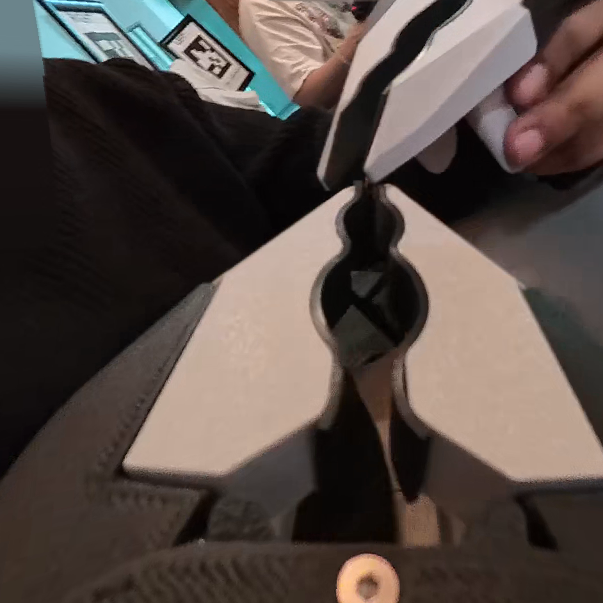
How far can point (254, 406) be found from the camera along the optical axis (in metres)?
0.076

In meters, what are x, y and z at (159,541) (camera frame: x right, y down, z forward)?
(-0.015, 0.026, 0.064)

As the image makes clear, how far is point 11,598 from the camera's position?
0.203 ft

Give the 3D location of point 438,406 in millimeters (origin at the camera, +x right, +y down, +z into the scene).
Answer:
(20, 14, 73)

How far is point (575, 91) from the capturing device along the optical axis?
15.6cm

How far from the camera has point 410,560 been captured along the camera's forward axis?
5.5cm

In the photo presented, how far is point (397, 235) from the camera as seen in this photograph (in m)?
0.111

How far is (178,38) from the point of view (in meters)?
1.730

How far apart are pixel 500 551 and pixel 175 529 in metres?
0.036

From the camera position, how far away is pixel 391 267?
0.350 feet

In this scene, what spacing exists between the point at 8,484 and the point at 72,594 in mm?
18

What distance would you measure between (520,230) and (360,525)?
0.663ft

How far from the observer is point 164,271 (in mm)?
363

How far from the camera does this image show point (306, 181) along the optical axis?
44.2 centimetres

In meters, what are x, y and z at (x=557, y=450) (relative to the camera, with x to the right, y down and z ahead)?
(0.034, 0.019, 0.066)
